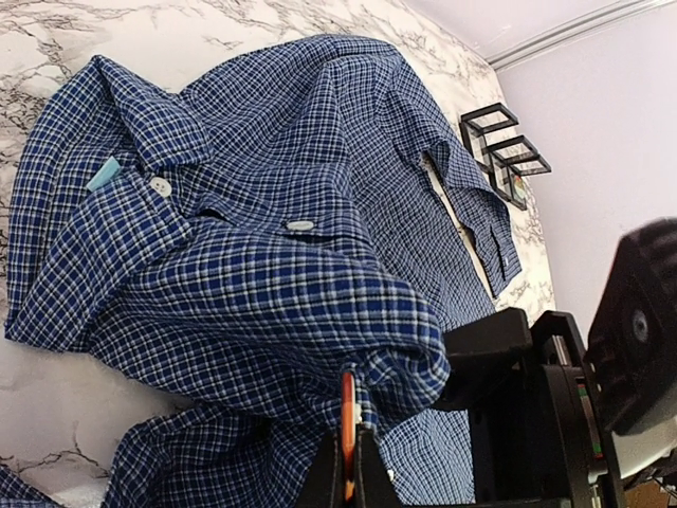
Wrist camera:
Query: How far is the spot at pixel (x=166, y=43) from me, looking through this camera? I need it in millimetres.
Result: The depth is 210 millimetres.
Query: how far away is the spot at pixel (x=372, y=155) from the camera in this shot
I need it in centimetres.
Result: Close to 33.1 centimetres.
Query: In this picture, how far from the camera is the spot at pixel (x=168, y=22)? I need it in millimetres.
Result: About 212 millimetres from the camera.
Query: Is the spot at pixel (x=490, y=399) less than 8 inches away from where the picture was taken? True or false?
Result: true
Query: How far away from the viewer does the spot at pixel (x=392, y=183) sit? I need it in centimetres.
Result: 33.8 centimetres, roughly.
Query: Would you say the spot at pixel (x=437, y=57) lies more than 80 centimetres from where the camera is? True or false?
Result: false
